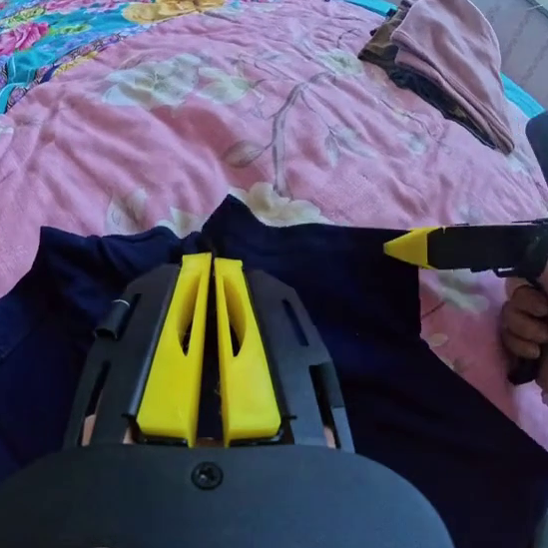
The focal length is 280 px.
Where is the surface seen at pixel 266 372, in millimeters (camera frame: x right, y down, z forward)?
(-2, 27, 76)

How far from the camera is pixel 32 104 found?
22.7cm

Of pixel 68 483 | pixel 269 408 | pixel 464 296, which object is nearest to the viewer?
pixel 68 483

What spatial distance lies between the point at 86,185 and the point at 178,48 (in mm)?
262

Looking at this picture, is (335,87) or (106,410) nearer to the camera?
(106,410)

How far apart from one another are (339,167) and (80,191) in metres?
0.238

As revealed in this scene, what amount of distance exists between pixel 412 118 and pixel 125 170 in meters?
0.361

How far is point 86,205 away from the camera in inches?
7.48

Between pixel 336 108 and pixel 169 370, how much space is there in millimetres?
326

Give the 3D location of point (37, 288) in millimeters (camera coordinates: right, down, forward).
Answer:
(-163, 13, 150)

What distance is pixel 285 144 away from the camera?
24.9 cm

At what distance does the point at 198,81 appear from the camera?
0.861ft

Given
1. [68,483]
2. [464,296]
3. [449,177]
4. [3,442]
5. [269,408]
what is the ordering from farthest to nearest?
[449,177], [464,296], [3,442], [269,408], [68,483]

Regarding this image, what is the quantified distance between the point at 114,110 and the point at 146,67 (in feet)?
0.326

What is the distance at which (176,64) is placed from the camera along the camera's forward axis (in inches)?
10.77

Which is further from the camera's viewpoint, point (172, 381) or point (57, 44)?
point (57, 44)

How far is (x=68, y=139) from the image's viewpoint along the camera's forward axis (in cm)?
20.4

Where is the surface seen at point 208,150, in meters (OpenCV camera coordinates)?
(-0.057, -0.112, 0.233)

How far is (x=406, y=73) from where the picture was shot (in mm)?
347

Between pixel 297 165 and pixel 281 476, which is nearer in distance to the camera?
pixel 281 476

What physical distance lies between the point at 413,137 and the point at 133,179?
0.324 m

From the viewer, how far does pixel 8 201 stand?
0.170 meters

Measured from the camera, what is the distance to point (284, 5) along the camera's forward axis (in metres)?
0.459
